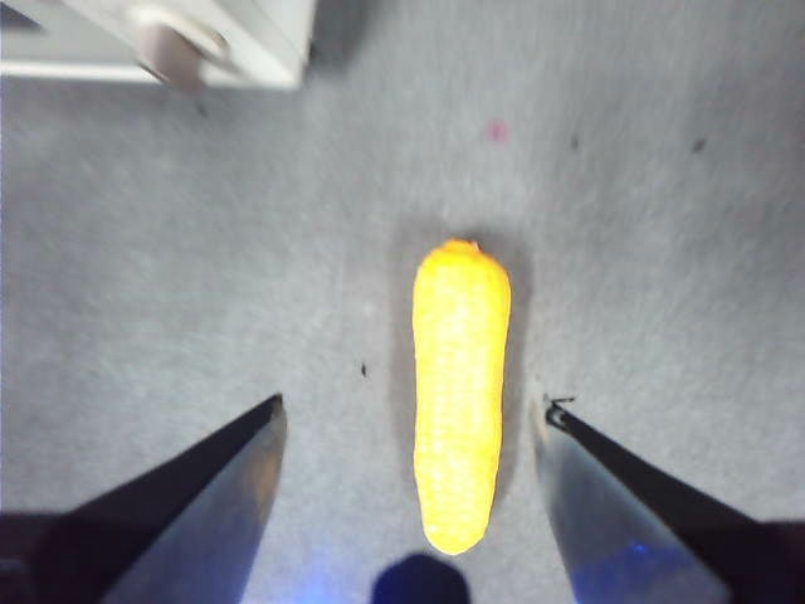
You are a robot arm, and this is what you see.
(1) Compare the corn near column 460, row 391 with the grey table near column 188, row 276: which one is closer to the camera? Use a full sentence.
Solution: Between the corn near column 460, row 391 and the grey table near column 188, row 276, the lens is nearest to the corn.
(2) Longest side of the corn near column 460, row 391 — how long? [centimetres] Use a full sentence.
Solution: The maximum extent of the corn near column 460, row 391 is roughly 13.7cm.
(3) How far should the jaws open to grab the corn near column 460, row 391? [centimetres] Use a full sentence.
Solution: To fit around the corn near column 460, row 391, the fingers should spread 3.8cm.
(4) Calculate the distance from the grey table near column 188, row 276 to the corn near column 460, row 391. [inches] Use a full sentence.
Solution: As the crow flies, the grey table near column 188, row 276 to the corn near column 460, row 391 is 6.5in.
